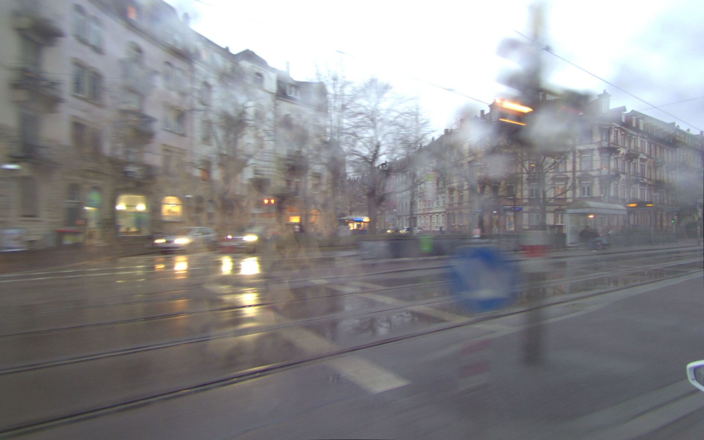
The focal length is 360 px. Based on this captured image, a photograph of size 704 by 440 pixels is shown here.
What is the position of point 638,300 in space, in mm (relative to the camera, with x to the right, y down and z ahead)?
(5052, 1324, 6424)

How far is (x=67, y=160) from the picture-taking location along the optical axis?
21.0m

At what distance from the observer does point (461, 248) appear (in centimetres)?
331

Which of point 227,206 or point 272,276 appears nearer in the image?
point 272,276

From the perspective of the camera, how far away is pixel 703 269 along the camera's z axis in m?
10.6

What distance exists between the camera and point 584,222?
22182mm

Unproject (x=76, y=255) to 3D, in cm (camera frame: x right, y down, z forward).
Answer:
(-1180, 134, 1530)

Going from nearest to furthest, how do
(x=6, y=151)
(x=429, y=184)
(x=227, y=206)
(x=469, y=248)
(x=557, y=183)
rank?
(x=469, y=248) → (x=429, y=184) → (x=6, y=151) → (x=227, y=206) → (x=557, y=183)

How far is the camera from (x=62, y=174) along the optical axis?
68.0 feet

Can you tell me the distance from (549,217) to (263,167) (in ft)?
25.3

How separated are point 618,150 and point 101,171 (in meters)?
62.2

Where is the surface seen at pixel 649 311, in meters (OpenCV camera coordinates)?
(4.81, 1.38, 5.88)

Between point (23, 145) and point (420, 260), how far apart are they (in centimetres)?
2271

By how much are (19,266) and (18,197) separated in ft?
29.5

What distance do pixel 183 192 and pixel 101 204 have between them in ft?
25.3

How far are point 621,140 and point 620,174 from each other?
15.9 ft

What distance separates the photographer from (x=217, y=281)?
9.36 m

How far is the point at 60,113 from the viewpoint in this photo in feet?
67.6

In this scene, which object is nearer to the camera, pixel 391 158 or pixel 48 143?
pixel 48 143

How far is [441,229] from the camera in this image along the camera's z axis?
3.39 metres

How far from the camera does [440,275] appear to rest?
3.36 meters

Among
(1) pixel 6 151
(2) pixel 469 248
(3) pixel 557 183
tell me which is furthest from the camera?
(3) pixel 557 183
